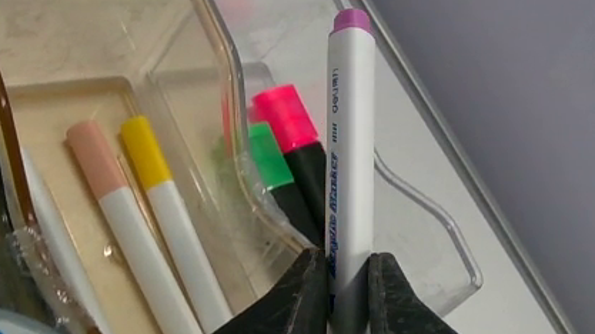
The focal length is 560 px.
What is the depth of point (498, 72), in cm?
41.5
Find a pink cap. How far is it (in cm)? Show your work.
Pixel: (276, 106)
Endpoints: (269, 90), (298, 147)
Size in the image = √((298 − 269)² + (147 − 90)²) = 64 px
Real size ≈ 3.3 cm
Depth = focal length × real size ÷ size in the image = 560 × 3.3 ÷ 64 = 28.9 cm
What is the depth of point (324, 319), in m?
0.13
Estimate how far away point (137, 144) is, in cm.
22.8
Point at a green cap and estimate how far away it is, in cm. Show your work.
Pixel: (276, 174)
Endpoints: (253, 125), (280, 185)
Size in the image = √((280 − 253)² + (185 − 125)²) = 66 px
Real size ≈ 3.1 cm
Depth = focal length × real size ÷ size in the image = 560 × 3.1 ÷ 66 = 26.3 cm
